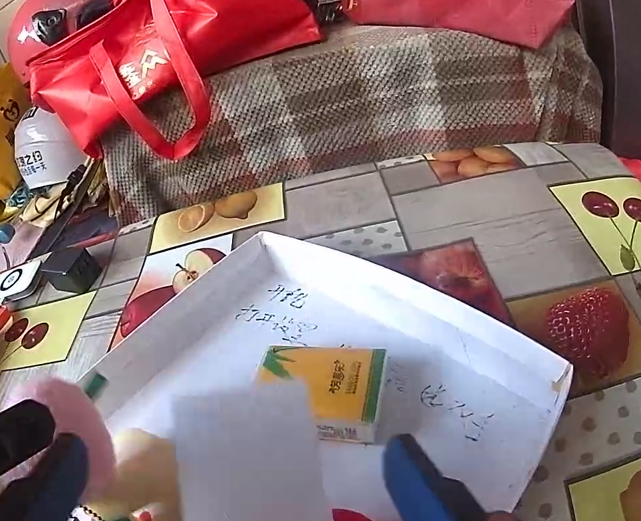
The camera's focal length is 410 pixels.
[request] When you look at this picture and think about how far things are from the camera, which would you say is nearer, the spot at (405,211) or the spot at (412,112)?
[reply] The nearer one is the spot at (405,211).
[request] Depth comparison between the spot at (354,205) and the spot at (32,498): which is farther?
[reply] The spot at (354,205) is the more distant one.
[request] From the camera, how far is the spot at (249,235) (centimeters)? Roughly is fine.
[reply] About 39 centimetres from the camera.
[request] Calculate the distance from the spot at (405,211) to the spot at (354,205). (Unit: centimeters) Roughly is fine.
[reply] About 5 centimetres apart.
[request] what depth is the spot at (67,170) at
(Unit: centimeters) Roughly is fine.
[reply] I'd say 61 centimetres.
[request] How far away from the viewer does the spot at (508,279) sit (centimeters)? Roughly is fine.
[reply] Estimated at 28 centimetres.
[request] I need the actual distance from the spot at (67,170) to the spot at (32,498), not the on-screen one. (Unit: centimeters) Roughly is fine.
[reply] ~70 centimetres
